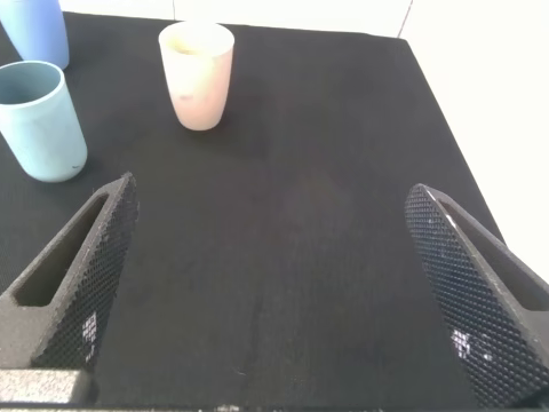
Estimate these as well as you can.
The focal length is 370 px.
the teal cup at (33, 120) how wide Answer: 7.1 cm
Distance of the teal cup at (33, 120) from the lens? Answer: 31.9 cm
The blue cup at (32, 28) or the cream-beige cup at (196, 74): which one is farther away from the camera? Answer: The blue cup
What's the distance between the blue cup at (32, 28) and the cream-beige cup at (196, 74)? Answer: 23.6 cm
